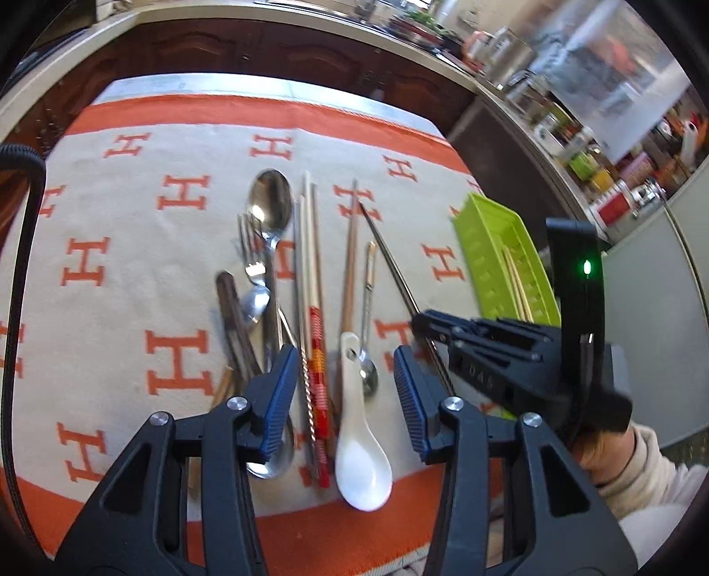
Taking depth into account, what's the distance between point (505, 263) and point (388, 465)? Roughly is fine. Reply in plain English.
roughly 31 cm

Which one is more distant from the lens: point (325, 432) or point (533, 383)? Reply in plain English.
Point (325, 432) sits farther back.

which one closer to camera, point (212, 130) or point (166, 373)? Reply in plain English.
Point (166, 373).

